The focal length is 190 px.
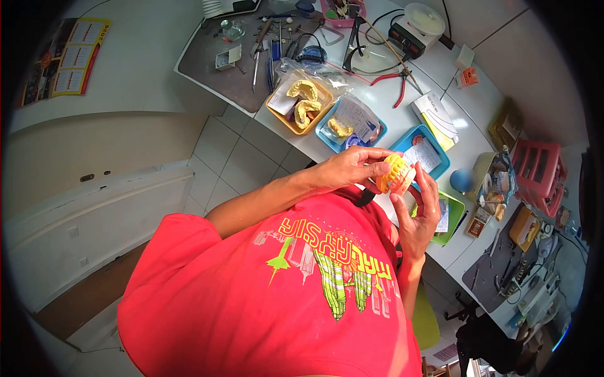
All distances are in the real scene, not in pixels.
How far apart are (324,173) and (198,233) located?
0.21 m

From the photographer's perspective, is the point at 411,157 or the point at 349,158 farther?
the point at 411,157

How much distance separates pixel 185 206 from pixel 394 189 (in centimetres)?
202.3

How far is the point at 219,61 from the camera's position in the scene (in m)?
0.47

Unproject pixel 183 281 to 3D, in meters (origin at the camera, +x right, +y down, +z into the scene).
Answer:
(-0.121, 0.089, 0.162)

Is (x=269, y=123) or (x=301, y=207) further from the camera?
(x=269, y=123)

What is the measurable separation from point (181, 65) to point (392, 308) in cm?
97.1

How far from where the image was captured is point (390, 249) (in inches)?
13.16

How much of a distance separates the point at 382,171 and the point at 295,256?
0.559ft

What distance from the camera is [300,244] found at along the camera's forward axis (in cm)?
23.1

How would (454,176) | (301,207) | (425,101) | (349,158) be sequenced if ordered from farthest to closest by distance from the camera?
(454,176) → (425,101) → (301,207) → (349,158)

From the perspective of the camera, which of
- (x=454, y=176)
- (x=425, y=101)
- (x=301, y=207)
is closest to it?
(x=301, y=207)

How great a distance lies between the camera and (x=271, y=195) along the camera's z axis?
0.31m

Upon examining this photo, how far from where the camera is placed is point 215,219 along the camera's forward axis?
0.33 m

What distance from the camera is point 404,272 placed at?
291 millimetres

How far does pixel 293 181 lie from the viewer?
0.29 metres

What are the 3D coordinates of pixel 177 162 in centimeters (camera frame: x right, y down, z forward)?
(-128.9, -36.3, 174.0)

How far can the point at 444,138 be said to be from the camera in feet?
1.24

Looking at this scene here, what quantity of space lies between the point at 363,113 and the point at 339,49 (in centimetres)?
21.7

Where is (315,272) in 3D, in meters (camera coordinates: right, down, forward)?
(0.018, 0.084, 0.201)

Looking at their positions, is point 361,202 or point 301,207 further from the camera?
point 361,202

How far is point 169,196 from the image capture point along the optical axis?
151.2 cm

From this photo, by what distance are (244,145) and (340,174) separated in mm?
1309
